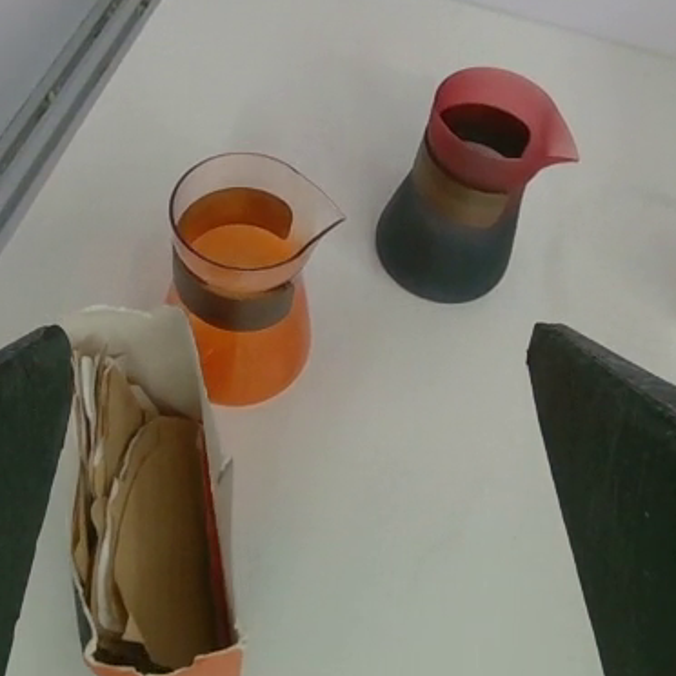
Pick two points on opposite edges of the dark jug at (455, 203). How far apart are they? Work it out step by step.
Actual size ≈ 14.7 cm
Opposite edges: (403, 287), (531, 84)
Size in pixels = √((531 - 403)² + (287 - 84)²) = 240 px
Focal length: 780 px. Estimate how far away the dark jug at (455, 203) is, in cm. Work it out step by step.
Depth = focal length × actual size / size in pixels = 780 × 14.7 / 240 = 47.8 cm
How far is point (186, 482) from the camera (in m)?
0.328
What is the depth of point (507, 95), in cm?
44.2
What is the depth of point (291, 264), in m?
0.367
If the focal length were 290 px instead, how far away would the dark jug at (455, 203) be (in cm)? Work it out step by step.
Depth = focal length × actual size / size in pixels = 290 × 14.7 / 240 = 17.8 cm
